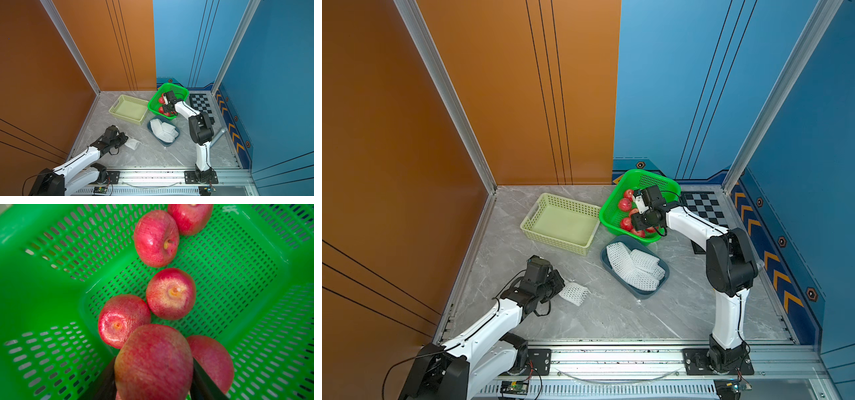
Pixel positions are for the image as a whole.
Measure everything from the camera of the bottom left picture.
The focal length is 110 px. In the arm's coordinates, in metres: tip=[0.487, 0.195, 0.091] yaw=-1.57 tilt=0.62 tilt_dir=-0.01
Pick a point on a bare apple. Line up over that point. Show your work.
Bare apple: pixel (153, 346)
Spot straight below the gripper: (154, 362)
Offset right in the picture ≈ 0.000 m
Offset up in the picture ≈ 0.019 m
Picture right, in the arm's axes = (cos(yaw), sin(yaw)) = (cos(-1.57), sin(-1.57)) = (0.001, -1.000)
Picture up, in the arm's axes = (-sin(yaw), cos(yaw)) = (1.000, 0.001)
Move = offset right × picture right + offset up × picture up = 0.000 × (0.001, -1.000) + 0.019 × (1.000, 0.001) = (0.019, 0.000) m
Target = tip + move = (0.487, 0.195) + (0.019, 0.000) = (0.506, 0.195) m
Length of the move = √(0.019² + 0.000²) = 0.019 m
Lined up to begin with (within 0.02 m)? 0.019 < 0.02, so yes
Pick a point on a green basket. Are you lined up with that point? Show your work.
Green basket: pixel (237, 288)
Spot straight below the gripper: (154, 362)
Offset right in the picture ≈ 0.133 m
Offset up in the picture ≈ 0.080 m
Picture right, in the arm's axes = (cos(yaw), sin(yaw)) = (cos(-1.57), sin(-1.57)) = (0.001, -1.000)
Picture up, in the arm's axes = (-sin(yaw), cos(yaw)) = (1.000, 0.001)
Move = offset right × picture right + offset up × picture up = 0.133 × (0.001, -1.000) + 0.080 × (1.000, 0.001) = (0.080, -0.133) m
Target = tip + move = (0.487, 0.195) + (0.080, -0.133) = (0.567, 0.062) m
Length of the move = √(0.080² + (-0.133)²) = 0.155 m
Lined up (within 0.02 m)? 0.155 ≥ 0.02, so no
